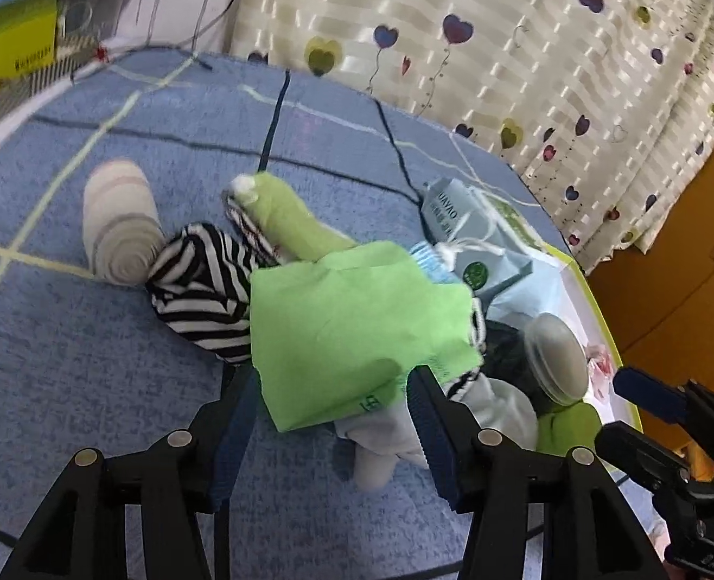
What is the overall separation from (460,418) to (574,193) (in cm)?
105.5

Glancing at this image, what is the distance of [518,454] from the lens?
0.227 feet

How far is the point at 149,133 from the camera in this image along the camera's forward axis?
0.766ft

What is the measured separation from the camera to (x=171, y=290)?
0.147 m

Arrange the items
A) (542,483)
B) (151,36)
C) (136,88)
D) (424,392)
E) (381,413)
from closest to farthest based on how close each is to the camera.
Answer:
(542,483) → (424,392) → (381,413) → (136,88) → (151,36)

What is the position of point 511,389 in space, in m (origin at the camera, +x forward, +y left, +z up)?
(0.177, -0.093, -0.058)

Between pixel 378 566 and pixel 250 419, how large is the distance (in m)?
0.111

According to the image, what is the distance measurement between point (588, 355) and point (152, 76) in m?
0.619

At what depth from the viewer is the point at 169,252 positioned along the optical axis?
14.7 centimetres

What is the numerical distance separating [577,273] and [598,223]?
0.679 metres

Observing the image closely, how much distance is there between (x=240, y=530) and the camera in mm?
112

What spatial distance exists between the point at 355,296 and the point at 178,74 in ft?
1.338

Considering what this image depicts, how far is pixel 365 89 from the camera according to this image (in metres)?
0.525

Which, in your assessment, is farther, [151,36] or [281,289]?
[151,36]

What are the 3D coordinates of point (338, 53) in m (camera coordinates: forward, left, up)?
(0.465, 0.023, 0.403)

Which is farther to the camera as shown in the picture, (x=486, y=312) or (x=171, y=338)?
(x=486, y=312)

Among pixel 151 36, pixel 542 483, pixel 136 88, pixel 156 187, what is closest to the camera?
pixel 542 483

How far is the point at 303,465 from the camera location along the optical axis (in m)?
0.145

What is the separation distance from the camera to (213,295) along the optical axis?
0.499ft

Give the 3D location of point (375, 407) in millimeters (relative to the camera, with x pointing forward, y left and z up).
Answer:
(137, -8, -50)

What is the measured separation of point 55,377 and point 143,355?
0.051m

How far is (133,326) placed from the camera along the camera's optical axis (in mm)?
144

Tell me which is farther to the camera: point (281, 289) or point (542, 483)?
point (281, 289)
